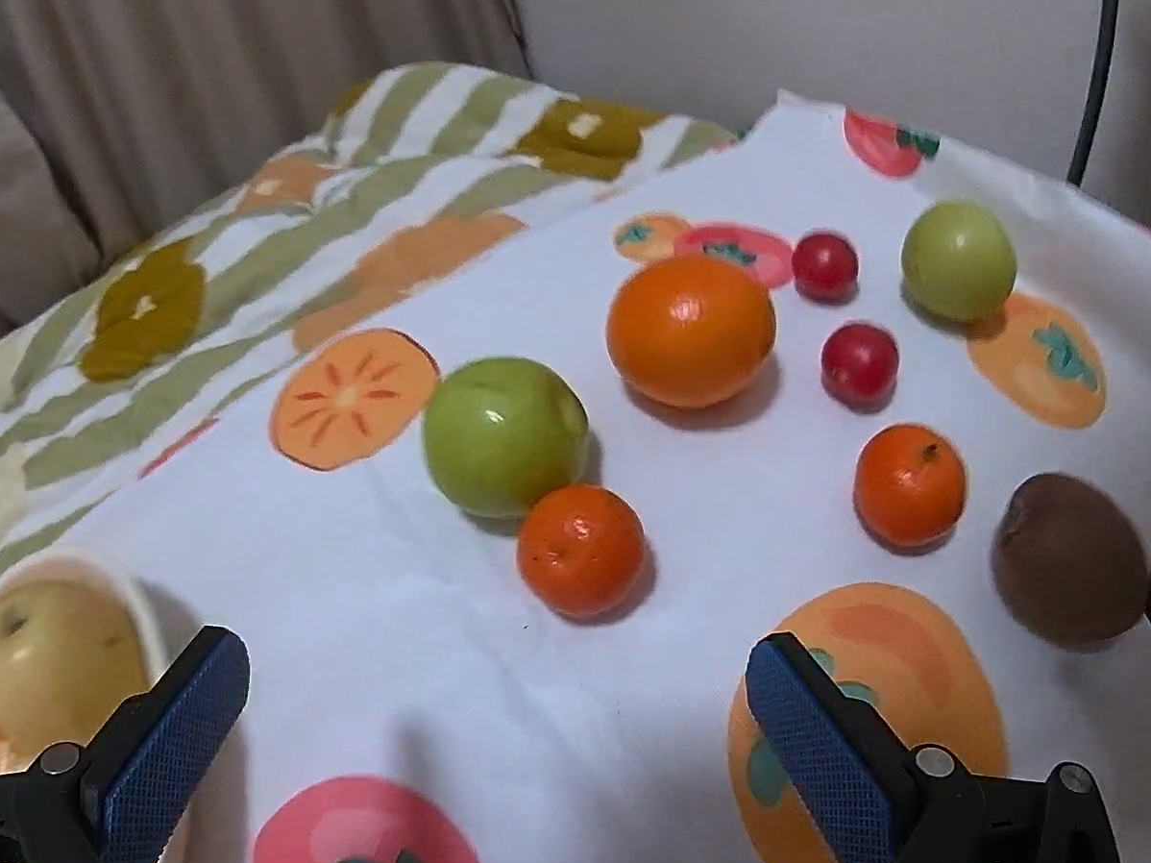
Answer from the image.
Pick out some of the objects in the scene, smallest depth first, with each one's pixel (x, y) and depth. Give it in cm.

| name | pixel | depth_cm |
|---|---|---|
| large orange fruit | [910, 487] | 14.1 |
| large orange fruit | [581, 548] | 15.6 |
| green apple | [501, 434] | 17.0 |
| green apple | [960, 261] | 17.5 |
| large orange fruit | [693, 331] | 17.7 |
| small red fruit | [860, 360] | 17.9 |
| small red fruit | [825, 264] | 21.4 |
| large orange fruit | [355, 398] | 25.9 |

